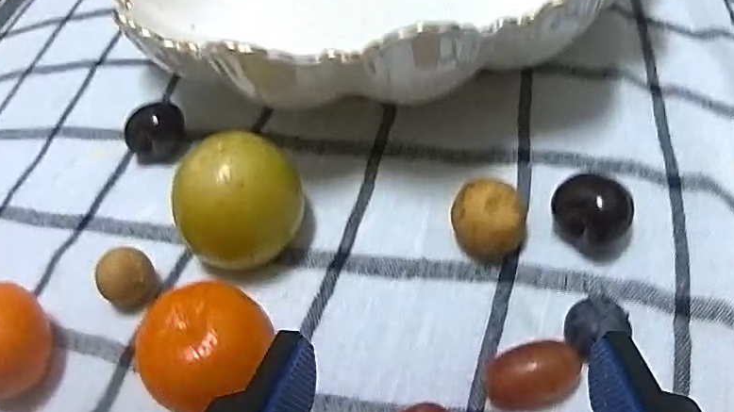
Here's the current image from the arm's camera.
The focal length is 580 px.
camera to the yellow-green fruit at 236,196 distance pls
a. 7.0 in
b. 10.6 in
a. 7.0 in
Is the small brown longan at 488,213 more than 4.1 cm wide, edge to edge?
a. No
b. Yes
a. No
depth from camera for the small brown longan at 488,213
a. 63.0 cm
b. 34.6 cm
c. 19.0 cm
c. 19.0 cm
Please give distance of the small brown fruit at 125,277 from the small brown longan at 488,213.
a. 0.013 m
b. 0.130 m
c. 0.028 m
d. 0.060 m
b. 0.130 m
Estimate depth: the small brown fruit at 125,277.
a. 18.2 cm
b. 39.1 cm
a. 18.2 cm
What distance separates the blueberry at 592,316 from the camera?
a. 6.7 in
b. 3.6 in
a. 6.7 in
